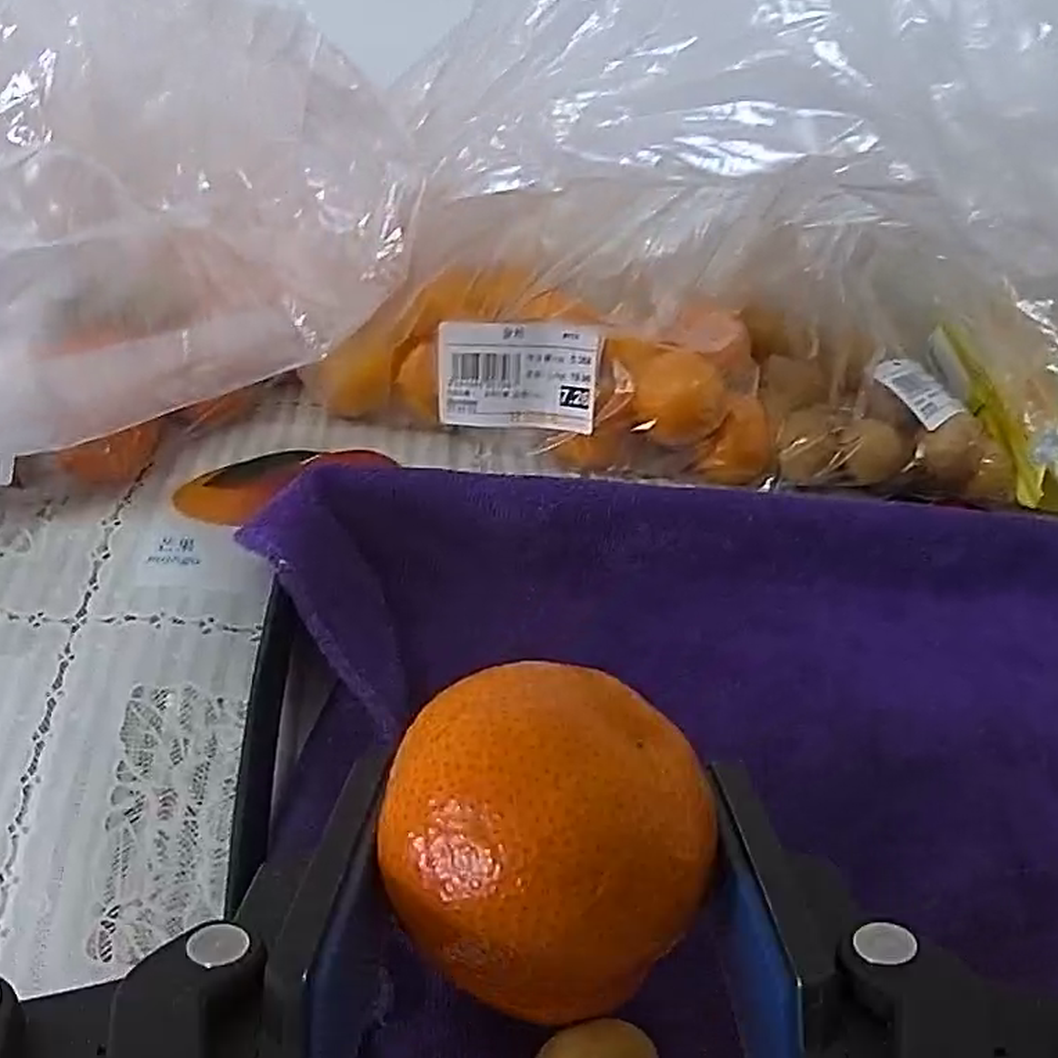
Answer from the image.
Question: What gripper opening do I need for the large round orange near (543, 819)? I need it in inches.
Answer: Edge to edge, the large round orange near (543, 819) spans 1.6 in.

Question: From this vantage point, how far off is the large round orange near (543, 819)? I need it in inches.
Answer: The camera sees the large round orange near (543, 819) at a depth of 3.5 in.

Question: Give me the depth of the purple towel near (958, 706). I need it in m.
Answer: The purple towel near (958, 706) lies at roughly 0.239 m from the camera.

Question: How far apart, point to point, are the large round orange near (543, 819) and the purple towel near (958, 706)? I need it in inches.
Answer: A string stretched from the large round orange near (543, 819) to the purple towel near (958, 706) would measure 7.8 in.

